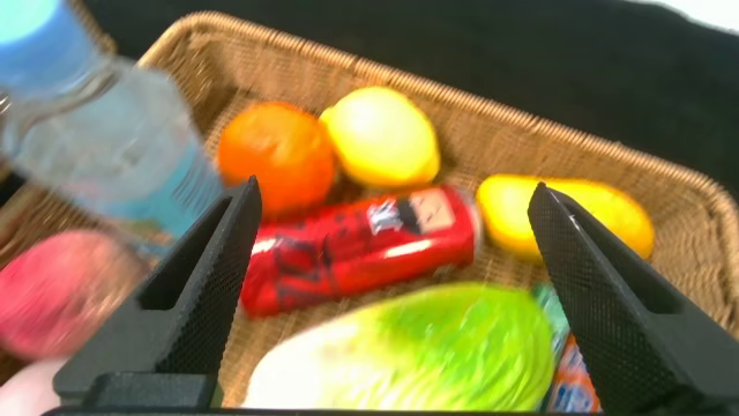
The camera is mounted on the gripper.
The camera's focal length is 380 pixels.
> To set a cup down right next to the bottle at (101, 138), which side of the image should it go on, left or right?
left
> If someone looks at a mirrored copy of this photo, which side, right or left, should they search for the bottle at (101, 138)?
right
